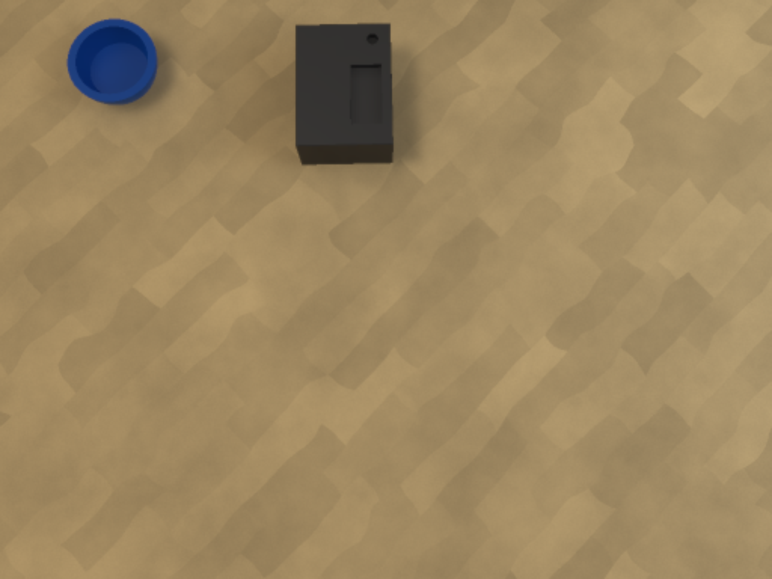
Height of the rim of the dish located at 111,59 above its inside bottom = 0.5 in
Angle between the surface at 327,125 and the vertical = 90 degrees
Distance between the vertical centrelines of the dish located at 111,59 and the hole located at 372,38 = 6.0 in
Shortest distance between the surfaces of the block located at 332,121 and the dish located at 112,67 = 3.3 in
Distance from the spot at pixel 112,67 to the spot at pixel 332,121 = 5.7 in
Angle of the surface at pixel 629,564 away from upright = 90 degrees
